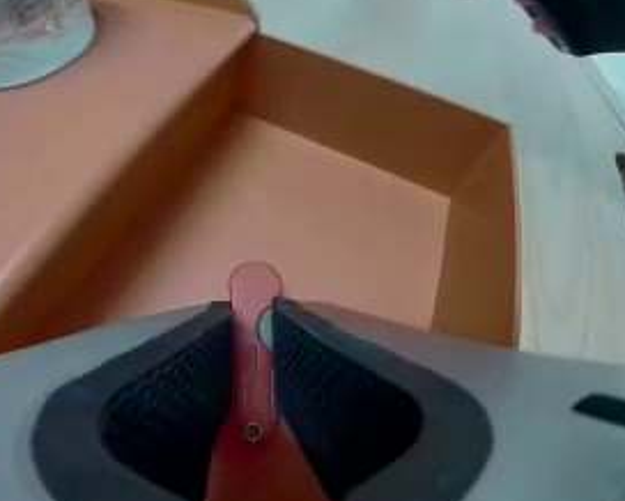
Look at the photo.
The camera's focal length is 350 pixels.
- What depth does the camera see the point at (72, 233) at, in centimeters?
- 8.0 centimeters, roughly.
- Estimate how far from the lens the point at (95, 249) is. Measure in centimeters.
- The camera is 10.3 centimeters from the point at (95, 249).
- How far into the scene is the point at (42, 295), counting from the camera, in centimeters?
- Looks like 8.2 centimeters.
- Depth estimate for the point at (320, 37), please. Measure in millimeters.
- Looks like 254 millimeters.
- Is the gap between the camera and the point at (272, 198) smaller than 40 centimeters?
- Yes.
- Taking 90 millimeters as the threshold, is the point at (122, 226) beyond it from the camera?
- Yes.
